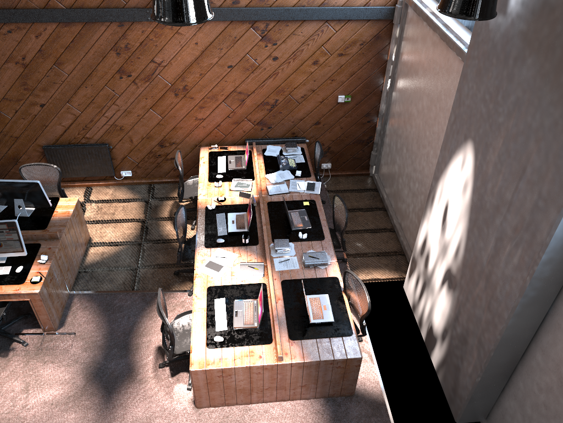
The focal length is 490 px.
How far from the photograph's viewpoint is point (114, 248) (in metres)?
7.14

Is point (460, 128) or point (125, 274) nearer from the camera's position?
point (460, 128)

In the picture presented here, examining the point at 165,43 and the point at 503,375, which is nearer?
the point at 503,375

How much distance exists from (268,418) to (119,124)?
16.3ft

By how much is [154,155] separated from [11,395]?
411 centimetres

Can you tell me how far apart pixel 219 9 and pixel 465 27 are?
3233 millimetres

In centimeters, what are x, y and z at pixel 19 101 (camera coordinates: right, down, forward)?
(-390, -164, 726)

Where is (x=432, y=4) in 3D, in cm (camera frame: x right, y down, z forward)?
(192, -262, 617)

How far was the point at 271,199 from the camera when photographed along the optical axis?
6922 millimetres

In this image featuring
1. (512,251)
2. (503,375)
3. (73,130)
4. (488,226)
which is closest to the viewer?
(512,251)

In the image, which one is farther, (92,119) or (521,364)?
(92,119)

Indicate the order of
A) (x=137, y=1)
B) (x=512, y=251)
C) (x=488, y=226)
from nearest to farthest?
(x=512, y=251), (x=488, y=226), (x=137, y=1)

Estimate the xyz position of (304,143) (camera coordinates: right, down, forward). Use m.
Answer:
(0.38, -1.13, 8.12)

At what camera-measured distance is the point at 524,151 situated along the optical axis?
367cm

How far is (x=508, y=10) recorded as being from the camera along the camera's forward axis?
12.4 ft

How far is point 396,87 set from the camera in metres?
7.39

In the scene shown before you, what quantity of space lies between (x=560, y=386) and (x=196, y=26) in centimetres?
602

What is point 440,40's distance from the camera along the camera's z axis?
5785 millimetres

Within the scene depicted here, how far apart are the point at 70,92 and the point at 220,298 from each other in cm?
409

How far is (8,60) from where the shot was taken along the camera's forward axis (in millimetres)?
6865

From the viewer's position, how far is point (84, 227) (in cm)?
706

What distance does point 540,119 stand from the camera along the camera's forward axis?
3457mm

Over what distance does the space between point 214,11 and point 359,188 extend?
369 cm
